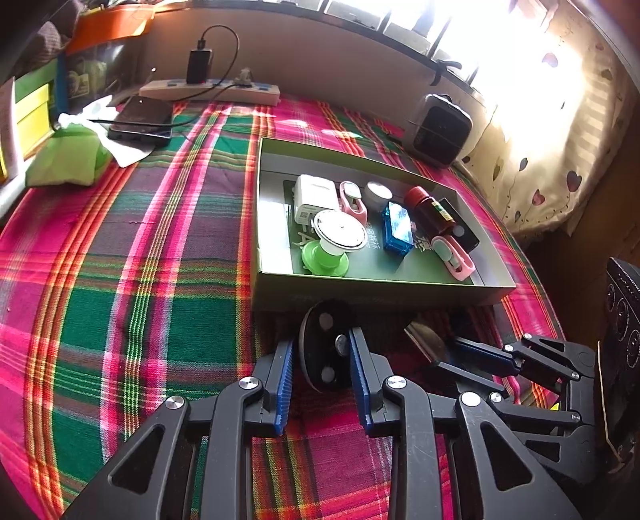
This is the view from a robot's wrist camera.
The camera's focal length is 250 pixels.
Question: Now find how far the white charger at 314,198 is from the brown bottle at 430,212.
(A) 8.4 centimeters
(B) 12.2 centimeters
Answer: B

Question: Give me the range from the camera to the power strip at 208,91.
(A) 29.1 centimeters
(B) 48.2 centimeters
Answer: A

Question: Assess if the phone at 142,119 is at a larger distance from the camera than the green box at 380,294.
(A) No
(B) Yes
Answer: B

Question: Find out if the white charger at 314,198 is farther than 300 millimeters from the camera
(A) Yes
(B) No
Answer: B

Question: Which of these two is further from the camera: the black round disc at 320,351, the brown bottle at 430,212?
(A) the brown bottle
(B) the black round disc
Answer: A

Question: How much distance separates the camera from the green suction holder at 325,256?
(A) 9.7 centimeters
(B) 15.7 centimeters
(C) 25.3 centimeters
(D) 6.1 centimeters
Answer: B

